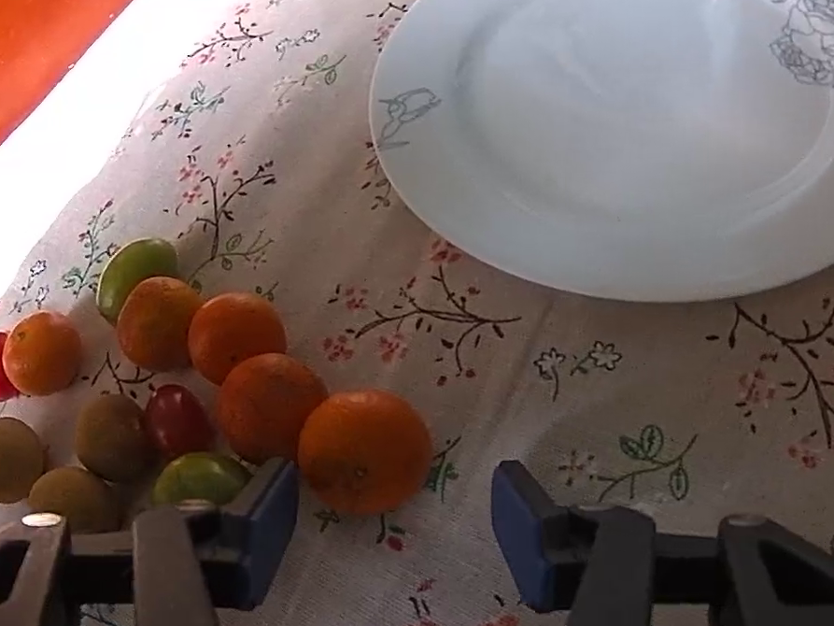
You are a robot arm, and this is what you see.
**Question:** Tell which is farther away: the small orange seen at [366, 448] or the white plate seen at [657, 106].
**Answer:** The white plate is further away.

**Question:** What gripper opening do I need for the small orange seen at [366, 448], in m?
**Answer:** It's about 0.033 m across.

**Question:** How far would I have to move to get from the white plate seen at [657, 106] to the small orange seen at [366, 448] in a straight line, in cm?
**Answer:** Around 15.2 cm, point to point.

